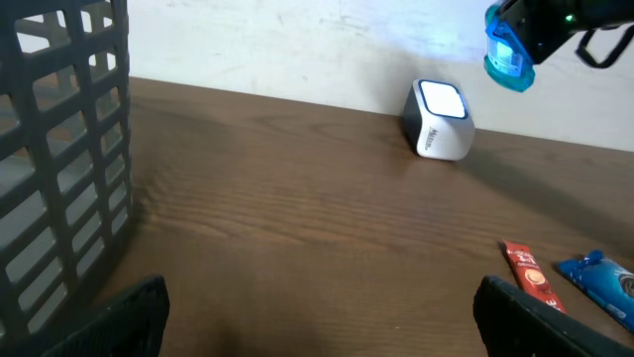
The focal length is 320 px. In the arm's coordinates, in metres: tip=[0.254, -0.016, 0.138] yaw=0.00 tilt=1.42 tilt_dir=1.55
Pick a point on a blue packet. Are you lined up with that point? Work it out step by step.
Blue packet: pixel (606, 286)
Spot straight below the gripper: below the picture
Error right in the picture ~ 0.306 m
Error up in the picture ~ 0.137 m
Picture right, in the arm's axes = (cos(yaw), sin(yaw)) = (cos(0.00), sin(0.00)) = (1.000, 0.000)
Picture up, in the arm's axes = (-sin(yaw), cos(yaw)) = (0.000, 1.000)
Move = error right * picture right + error up * picture up = 0.306 * (1.000, 0.000) + 0.137 * (0.000, 1.000) = (0.306, 0.137) m
Target = tip + move = (0.254, -0.016) + (0.306, 0.137) = (0.560, 0.121) m
Distance to move = sqrt(0.306**2 + 0.137**2) = 0.335 m
Lined up (within 0.02 m)? 0.335 >= 0.02, so no
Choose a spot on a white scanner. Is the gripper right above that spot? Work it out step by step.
White scanner: pixel (440, 118)
Spot straight below the gripper: below the picture
Error right in the picture ~ 0.196 m
Error up in the picture ~ 0.387 m
Picture right, in the arm's axes = (cos(yaw), sin(yaw)) = (cos(0.00), sin(0.00)) = (1.000, 0.000)
Picture up, in the arm's axes = (-sin(yaw), cos(yaw)) = (0.000, 1.000)
Move = error right * picture right + error up * picture up = 0.196 * (1.000, 0.000) + 0.387 * (0.000, 1.000) = (0.196, 0.387) m
Target = tip + move = (0.254, -0.016) + (0.196, 0.387) = (0.450, 0.371) m
Distance to move = sqrt(0.196**2 + 0.387**2) = 0.434 m
Lined up (within 0.02 m)? 0.434 >= 0.02, so no
